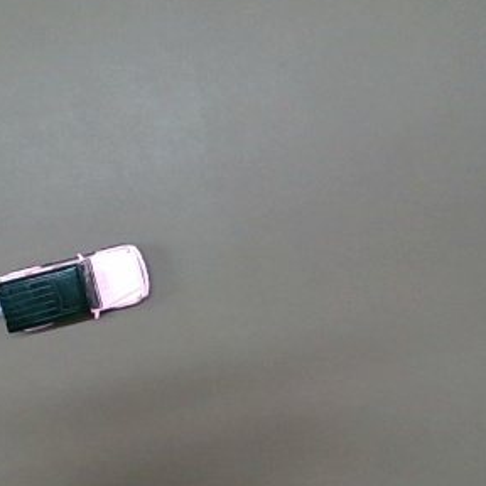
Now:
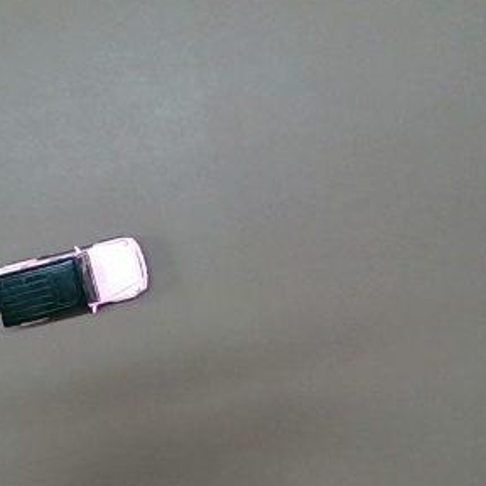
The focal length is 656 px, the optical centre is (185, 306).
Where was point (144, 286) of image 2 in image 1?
[145, 292]
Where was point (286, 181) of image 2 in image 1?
[284, 190]
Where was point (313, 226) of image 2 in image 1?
[310, 234]
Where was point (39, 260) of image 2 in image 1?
[43, 267]
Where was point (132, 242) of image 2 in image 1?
[134, 249]
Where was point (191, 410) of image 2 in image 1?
[192, 415]
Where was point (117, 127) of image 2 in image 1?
[119, 137]
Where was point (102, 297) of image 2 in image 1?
[104, 304]
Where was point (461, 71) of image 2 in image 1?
[455, 83]
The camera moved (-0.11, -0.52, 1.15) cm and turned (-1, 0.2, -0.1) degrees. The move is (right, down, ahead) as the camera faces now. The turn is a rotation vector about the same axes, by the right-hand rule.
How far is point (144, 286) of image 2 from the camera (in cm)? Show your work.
In image 1: (145, 292)
Lens distortion: small
With the camera's turn undone = (145, 292) rotated by (1, -0.2, 0.1) degrees = (143, 280)
Disparity in y = 280 - 286 = -6 px, too small to triangulate
Depth: about 55.3 cm
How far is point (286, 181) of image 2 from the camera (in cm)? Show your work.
In image 1: (284, 190)
Lens distortion: small
With the camera's turn undone = (284, 190) rotated by (1, -0.2, 0.1) degrees = (282, 178)
Disparity in x = 282 - 286 = -4 px, too small to triangulate
Depth: about 56.8 cm
